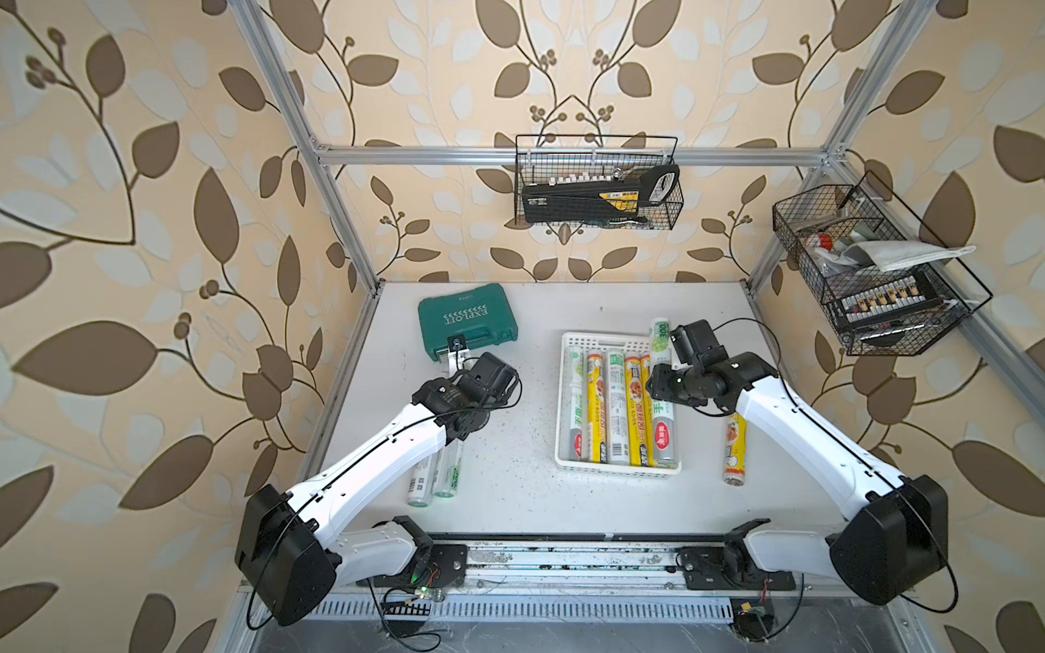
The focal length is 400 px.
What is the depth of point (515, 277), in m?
1.253
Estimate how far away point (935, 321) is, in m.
0.653
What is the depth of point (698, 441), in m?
0.904
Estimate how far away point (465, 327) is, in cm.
105.7
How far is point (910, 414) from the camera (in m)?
0.750
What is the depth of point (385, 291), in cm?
121.9
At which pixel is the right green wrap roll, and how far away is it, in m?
(665, 440), 0.748 m
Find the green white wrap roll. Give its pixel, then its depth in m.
(618, 373), 0.975 m
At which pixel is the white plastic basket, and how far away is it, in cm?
(612, 339), 100.2 cm
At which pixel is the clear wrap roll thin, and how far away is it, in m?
(447, 460), 0.847 m
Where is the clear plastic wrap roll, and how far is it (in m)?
(419, 493), 0.810 m
